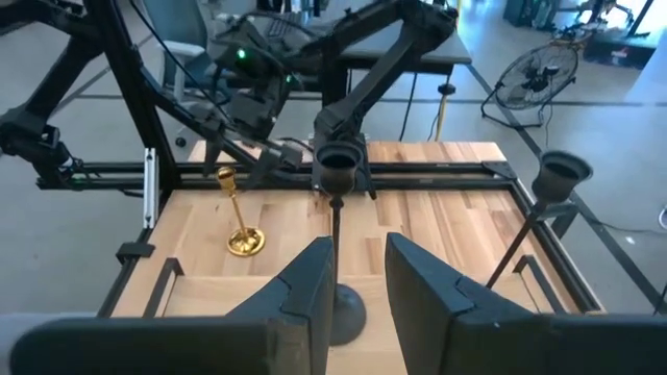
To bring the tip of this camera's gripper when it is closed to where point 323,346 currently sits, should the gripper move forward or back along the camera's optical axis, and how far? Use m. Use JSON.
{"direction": "back", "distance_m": 0.034}

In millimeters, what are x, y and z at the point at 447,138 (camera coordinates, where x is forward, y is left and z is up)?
(2337, -816, 356)

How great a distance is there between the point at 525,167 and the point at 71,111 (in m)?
3.242

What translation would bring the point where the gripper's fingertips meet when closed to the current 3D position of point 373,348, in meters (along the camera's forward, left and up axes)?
(0.224, -0.032, -0.140)

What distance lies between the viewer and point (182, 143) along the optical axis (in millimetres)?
2043

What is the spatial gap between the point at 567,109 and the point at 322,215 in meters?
2.899

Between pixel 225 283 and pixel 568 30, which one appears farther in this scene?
pixel 568 30

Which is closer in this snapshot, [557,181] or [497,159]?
[557,181]

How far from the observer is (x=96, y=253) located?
155.8 cm

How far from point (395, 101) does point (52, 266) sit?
2379mm

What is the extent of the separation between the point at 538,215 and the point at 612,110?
10.828 ft

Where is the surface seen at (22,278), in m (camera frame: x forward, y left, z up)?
(1.456, 1.348, -0.392)

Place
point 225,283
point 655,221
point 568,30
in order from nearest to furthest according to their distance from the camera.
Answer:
point 225,283 → point 655,221 → point 568,30

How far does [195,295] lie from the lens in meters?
0.371

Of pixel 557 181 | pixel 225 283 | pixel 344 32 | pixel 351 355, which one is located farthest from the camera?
pixel 344 32

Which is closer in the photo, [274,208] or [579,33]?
[274,208]

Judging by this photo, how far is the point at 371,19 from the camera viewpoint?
1.745 feet

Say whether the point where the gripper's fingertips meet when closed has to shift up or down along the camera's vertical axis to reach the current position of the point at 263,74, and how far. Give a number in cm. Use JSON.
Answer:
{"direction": "up", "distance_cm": 18.9}

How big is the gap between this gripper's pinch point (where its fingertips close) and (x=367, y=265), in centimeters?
48.1

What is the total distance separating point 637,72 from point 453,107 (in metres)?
2.126

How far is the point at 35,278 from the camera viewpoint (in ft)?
4.781

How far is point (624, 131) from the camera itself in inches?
96.65

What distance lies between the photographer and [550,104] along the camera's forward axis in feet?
9.034

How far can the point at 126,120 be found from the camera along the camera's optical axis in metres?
2.431

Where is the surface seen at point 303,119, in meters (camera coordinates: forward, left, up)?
(2.464, 0.195, 0.511)

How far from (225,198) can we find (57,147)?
13.58 inches

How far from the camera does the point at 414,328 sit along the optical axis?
0.264 ft
